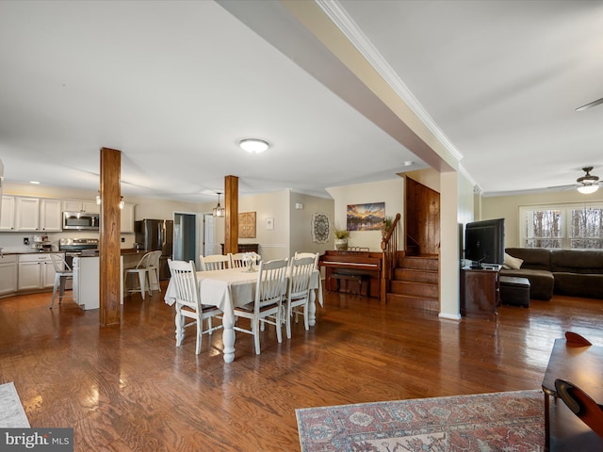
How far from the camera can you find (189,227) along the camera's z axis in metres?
8.99

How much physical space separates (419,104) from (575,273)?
6004mm

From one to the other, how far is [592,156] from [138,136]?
650 centimetres

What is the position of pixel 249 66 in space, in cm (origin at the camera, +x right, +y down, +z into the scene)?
(-38, -116, 195)

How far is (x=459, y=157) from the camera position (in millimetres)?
4000

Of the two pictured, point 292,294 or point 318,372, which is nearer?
point 318,372

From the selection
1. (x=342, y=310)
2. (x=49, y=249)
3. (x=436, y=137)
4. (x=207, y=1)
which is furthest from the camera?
(x=49, y=249)

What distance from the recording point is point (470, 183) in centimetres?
546

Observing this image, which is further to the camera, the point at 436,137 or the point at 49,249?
the point at 49,249

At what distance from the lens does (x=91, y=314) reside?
13.5ft

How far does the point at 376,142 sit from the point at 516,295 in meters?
3.72

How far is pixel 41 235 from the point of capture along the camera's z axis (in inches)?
238

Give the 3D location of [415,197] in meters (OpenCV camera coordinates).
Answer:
(2.67, -0.68, 6.35)

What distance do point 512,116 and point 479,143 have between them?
2.67 feet

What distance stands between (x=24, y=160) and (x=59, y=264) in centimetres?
249

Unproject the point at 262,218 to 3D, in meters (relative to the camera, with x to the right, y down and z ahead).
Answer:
(-1.10, -0.20, 7.56)

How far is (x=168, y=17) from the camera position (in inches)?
59.2

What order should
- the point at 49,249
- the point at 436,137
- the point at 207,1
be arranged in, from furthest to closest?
the point at 49,249 > the point at 436,137 > the point at 207,1

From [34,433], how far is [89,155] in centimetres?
366

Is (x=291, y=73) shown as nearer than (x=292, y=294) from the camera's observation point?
Yes

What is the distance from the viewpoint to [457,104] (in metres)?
2.52

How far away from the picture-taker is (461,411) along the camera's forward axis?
1.83 meters

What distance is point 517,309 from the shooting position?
177 inches
